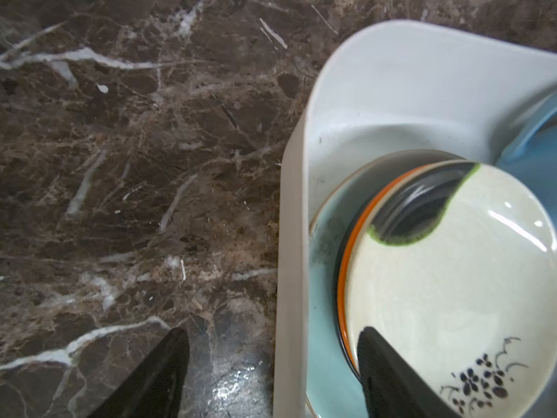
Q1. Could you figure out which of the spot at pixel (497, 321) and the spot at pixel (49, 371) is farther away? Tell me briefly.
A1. The spot at pixel (497, 321), I'd say.

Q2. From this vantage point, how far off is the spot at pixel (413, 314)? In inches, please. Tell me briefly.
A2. Maybe 5.8 inches.

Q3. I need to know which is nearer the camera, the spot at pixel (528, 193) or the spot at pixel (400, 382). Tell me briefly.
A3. The spot at pixel (400, 382), by the look of it.

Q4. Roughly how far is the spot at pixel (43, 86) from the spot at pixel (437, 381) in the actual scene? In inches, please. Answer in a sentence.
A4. I'd say 11.7 inches.

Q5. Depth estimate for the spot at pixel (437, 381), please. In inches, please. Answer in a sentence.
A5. It's 5.9 inches away.

